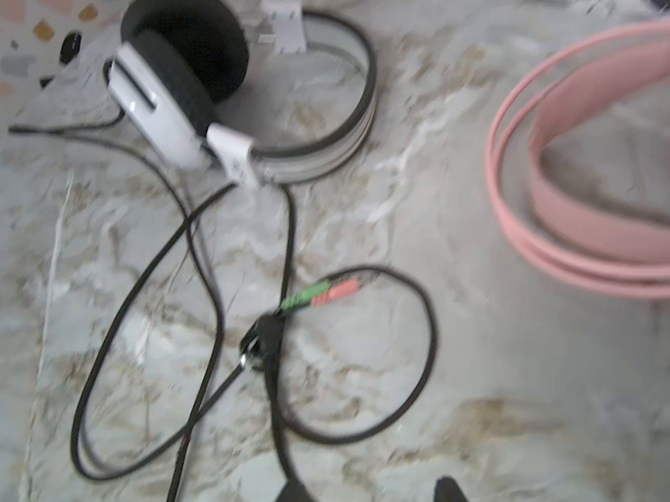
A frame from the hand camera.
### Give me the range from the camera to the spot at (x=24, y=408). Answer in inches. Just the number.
12.4

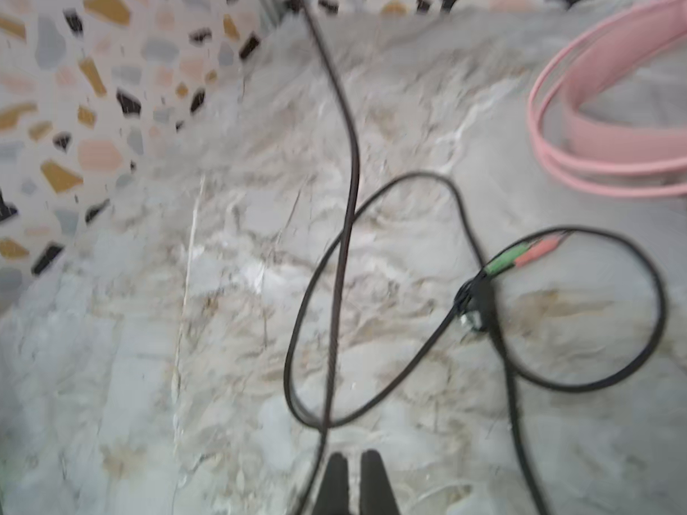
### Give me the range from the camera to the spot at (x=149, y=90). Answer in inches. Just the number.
25.8

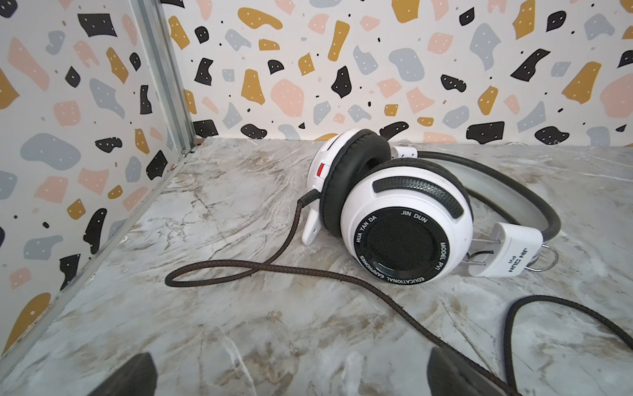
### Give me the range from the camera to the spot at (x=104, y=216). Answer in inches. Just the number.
13.8

